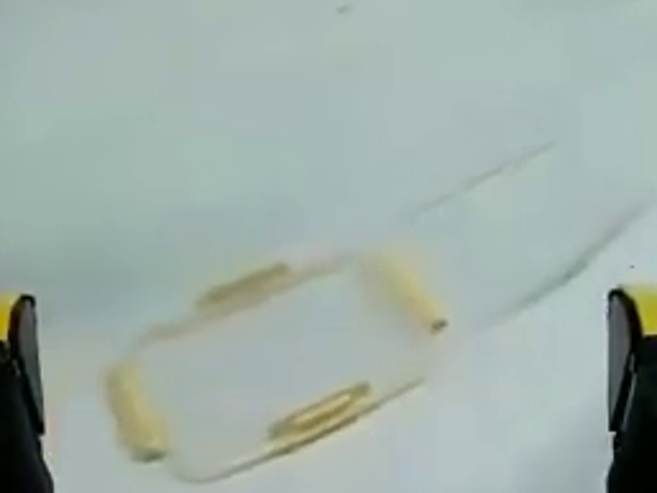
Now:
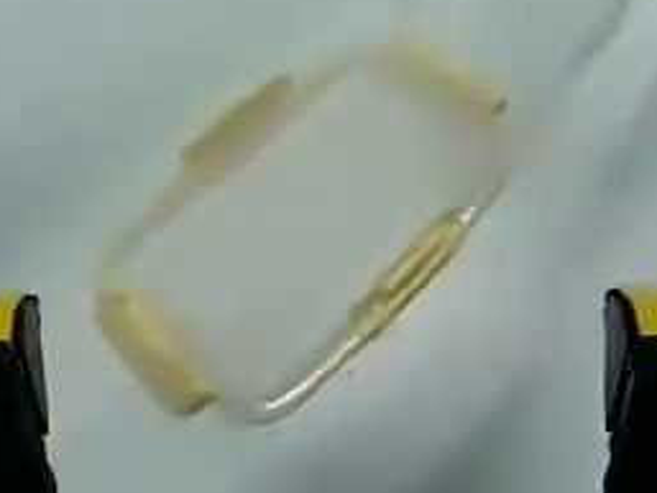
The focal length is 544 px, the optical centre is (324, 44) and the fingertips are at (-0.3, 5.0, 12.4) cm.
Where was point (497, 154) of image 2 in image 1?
[425, 359]
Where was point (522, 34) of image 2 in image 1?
[483, 271]
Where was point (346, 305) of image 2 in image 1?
[268, 424]
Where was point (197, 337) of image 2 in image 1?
[166, 416]
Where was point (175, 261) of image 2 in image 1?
[166, 365]
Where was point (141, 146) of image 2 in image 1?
[162, 284]
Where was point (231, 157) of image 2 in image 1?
[228, 308]
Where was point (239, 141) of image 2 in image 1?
[236, 300]
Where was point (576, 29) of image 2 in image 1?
[532, 273]
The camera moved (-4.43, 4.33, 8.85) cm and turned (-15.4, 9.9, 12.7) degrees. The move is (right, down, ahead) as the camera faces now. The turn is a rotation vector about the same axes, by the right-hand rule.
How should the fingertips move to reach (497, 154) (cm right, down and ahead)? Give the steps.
Same point in image 1: (425, 359)
Lens distortion: too large to triangulate
Depth by eye ~ 24.4 cm
Right of the camera ~ 8.1 cm
Down from the camera ~ 5.2 cm
Offset = (right, down, depth) - fingertips = (8.1, 5.2, 24.4) - (-0.3, 5.0, 12.4) = (8.4, 0.2, 12.0) cm
Would the fingertips close on that exact spot? no
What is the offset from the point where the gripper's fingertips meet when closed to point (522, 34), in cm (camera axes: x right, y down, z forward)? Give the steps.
Same point in image 1: (483, 271)
Lens distortion: too large to triangulate
Depth by eye ~ 29.4 cm
Right of the camera ~ 11.2 cm
Down from the camera ~ -0.6 cm
Offset = (right, down, depth) - fingertips = (11.2, -0.6, 29.4) - (-0.3, 5.0, 12.4) = (11.5, -5.6, 17.0) cm
Would the fingertips close on that exact spot? no
